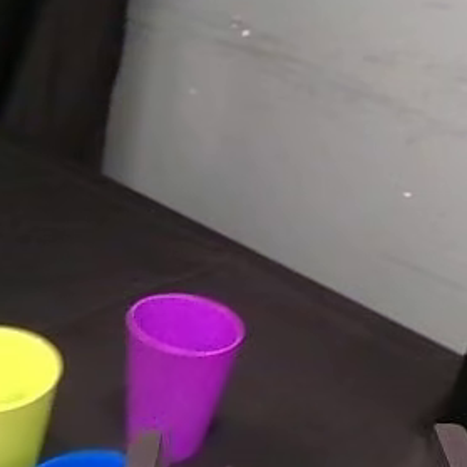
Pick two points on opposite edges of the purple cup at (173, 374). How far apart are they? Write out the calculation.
True size: about 5.7 cm
Edge pixels: (127, 356), (221, 393)
Size in pixels = sqrt((221 - 127)^2 + (393 - 356)^2) = 101 px
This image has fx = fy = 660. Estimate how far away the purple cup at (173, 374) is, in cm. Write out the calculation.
Distance from the camera = focal length * true size / size in pixels = 660 * 5.7 / 101 = 37.2 cm
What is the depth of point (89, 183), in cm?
77.3
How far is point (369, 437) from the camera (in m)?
0.438
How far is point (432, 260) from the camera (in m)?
0.843
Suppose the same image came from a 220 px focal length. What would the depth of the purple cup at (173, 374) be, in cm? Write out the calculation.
Distance from the camera = focal length * true size / size in pixels = 220 * 5.7 / 101 = 12.4 cm
